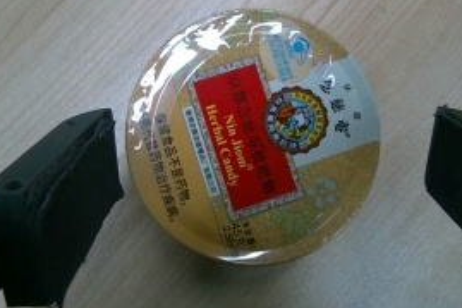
From the image, the width of the round candy tin is estimated at 7 centimetres.
